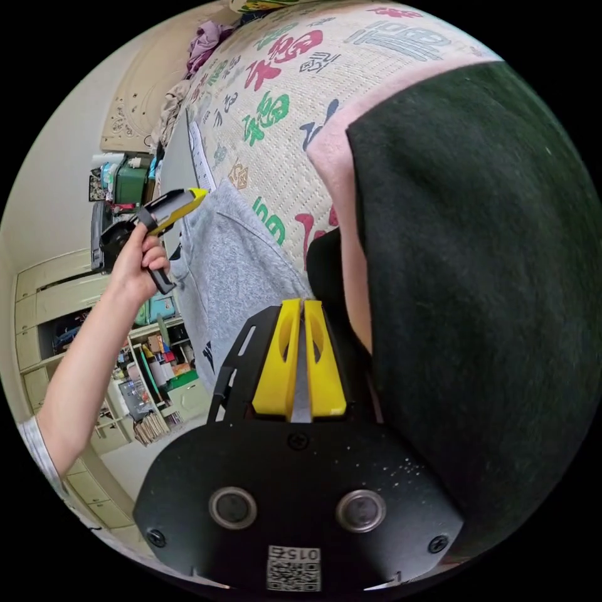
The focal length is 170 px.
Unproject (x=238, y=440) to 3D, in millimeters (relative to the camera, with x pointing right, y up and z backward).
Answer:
(-20, -42, -43)

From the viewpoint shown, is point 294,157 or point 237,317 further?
point 237,317

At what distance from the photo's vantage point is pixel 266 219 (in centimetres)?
20.3

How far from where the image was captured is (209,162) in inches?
10.64

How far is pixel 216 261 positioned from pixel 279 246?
15.4 centimetres

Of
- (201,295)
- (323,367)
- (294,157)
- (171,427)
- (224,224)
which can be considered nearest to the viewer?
(323,367)

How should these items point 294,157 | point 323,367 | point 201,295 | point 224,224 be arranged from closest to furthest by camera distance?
point 323,367
point 294,157
point 224,224
point 201,295

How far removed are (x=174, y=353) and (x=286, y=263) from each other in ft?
7.91

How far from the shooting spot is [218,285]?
11.46 inches

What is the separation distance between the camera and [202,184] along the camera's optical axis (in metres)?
0.29

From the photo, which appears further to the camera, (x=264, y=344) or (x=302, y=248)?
(x=302, y=248)

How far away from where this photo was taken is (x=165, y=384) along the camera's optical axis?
1607 mm

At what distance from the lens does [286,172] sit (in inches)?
6.41

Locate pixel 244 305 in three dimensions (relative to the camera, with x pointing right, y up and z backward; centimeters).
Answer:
(-8.7, 0.1, -25.3)

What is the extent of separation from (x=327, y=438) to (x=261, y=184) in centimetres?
25.2

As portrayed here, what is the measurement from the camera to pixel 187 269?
0.39 m

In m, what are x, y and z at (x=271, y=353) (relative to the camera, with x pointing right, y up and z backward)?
(-0.015, -0.022, -0.081)

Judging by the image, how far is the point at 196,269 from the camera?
34.9 cm

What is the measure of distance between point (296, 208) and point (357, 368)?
6.54 inches

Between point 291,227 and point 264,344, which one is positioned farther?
point 291,227

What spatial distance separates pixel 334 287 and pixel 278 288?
0.320ft

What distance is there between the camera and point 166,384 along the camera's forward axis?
5.296 feet
